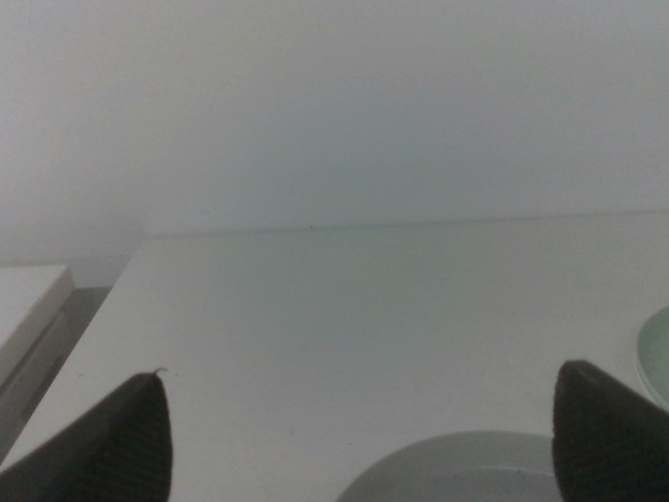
Find the distance between point (530, 393) and the camera.
A) 67.4 cm
B) 39.5 cm
C) 23.1 cm
Answer: B
Distance from point (80, 392) to point (530, 393)?
A) 29.3 cm
B) 100.8 cm
C) 66.7 cm
D) 44.2 cm
Answer: A
How far off is point (60, 106) from point (538, 442)?
A) 18.2 cm
B) 49.7 cm
C) 30.1 cm
Answer: B
What depth does the camera see point (80, 392) at?
A) 42.4 cm
B) 74.8 cm
C) 24.0 cm
D) 13.6 cm
Answer: A
Checking: how far is point (35, 112) from my camera right now?
A) 107.1 cm
B) 17.9 cm
C) 32.5 cm
D) 59.0 cm
Answer: D
Point (66, 207) is how far from point (633, 331)?
A) 20.2 cm
B) 83.9 cm
C) 32.5 cm
D) 52.2 cm
Answer: D
how far away is point (633, 331) from the camera in this shot
A) 44.8 cm
B) 26.5 cm
Answer: A
In this picture, how far from the camera is point (538, 442)?
A) 70.8 cm
B) 34.9 cm
Answer: B
